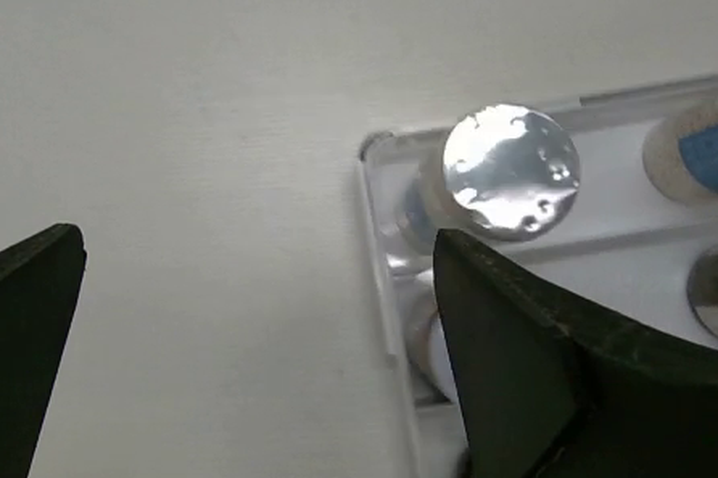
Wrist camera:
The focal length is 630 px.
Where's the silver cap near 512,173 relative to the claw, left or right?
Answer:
Pretty sure it's right.
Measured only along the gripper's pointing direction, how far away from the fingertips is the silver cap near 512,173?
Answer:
That'd be 8.5 centimeters.
